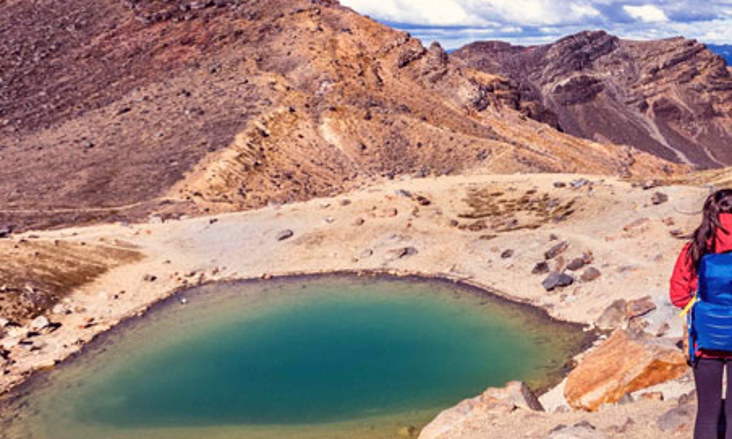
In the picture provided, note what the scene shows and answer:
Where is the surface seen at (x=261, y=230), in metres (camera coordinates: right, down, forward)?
(-5.33, 0.59, 36.47)

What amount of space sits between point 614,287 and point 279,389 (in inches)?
509

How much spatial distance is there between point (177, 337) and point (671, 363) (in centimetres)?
1717

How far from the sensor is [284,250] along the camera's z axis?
34.2 metres

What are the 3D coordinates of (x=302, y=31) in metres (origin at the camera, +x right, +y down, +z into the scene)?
(-6.70, -19.90, 75.18)

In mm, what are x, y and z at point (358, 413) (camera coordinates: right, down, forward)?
(-178, 5050, 18183)

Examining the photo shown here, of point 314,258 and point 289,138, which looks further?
point 289,138

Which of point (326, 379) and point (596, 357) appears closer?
point (596, 357)

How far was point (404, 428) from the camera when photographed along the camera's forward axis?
17165 mm

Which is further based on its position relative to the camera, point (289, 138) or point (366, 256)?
point (289, 138)

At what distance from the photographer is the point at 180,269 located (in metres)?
33.0

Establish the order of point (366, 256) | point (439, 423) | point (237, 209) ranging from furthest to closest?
point (237, 209)
point (366, 256)
point (439, 423)

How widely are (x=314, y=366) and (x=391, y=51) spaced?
61.3 meters

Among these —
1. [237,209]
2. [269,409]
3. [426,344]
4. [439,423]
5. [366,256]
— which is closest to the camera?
[439,423]

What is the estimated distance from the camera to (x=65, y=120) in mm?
64624

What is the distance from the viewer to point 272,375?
2148 cm

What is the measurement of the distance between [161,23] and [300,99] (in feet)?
85.4

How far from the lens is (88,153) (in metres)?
56.1

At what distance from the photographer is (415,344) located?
76.5 feet

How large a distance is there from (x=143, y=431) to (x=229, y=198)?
30747 mm

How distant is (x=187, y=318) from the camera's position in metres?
27.5

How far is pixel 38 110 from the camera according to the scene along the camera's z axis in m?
67.0

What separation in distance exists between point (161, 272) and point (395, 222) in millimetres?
11361
